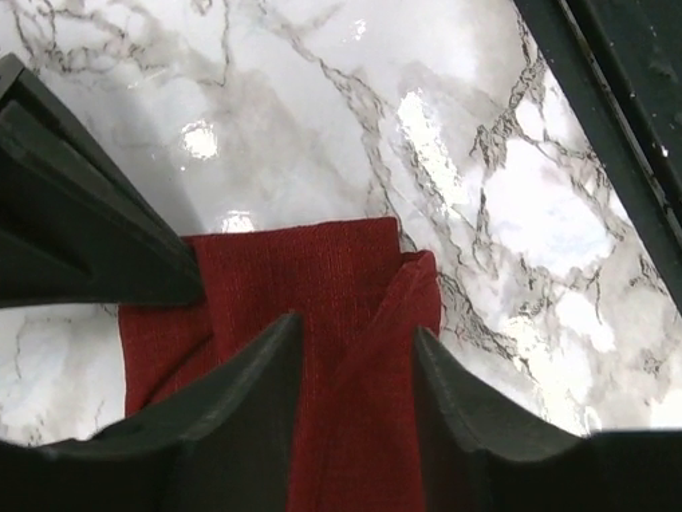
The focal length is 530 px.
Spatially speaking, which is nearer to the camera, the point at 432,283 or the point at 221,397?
the point at 221,397

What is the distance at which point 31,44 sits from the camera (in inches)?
8.68

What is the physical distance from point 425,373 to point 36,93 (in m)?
0.137

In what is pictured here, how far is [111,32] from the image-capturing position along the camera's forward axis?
0.219m

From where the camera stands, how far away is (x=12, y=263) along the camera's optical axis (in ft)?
0.502

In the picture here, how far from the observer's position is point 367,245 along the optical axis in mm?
175

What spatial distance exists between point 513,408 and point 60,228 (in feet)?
0.429

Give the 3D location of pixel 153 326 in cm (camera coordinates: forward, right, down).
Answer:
(18.8, -6.6, 2.5)

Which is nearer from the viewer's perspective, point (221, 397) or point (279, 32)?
point (221, 397)

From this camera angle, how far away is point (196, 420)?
8.3 centimetres

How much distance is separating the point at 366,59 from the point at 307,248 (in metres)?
0.088

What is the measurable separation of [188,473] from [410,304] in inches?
4.73

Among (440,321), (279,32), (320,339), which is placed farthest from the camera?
(279,32)

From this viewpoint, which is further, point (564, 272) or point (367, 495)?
point (564, 272)

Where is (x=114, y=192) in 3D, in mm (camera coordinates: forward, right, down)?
(159, -66, -19)

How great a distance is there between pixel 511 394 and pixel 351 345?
67mm

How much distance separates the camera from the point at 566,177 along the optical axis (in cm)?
20.2

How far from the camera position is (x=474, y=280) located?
0.653 ft

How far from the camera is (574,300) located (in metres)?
0.196

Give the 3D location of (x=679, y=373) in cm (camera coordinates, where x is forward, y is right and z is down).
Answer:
(19.0, 13.0, 4.5)

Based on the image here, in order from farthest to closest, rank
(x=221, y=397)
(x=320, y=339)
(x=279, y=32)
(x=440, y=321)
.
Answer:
(x=279, y=32), (x=440, y=321), (x=320, y=339), (x=221, y=397)

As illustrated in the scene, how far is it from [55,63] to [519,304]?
0.680 ft

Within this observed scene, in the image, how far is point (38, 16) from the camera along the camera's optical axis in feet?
0.728
